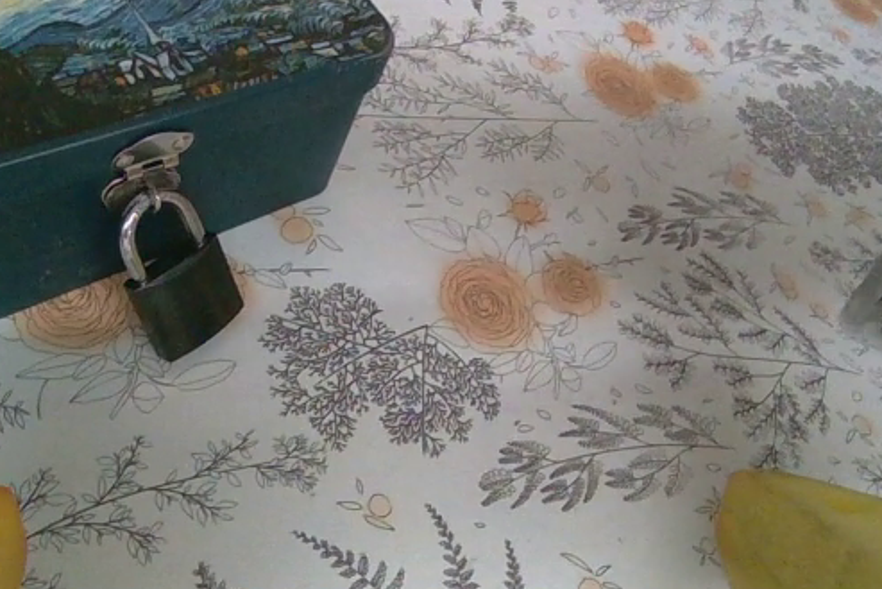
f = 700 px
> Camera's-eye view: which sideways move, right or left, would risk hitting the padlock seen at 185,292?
Left.
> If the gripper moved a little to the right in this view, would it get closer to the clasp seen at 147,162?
No.
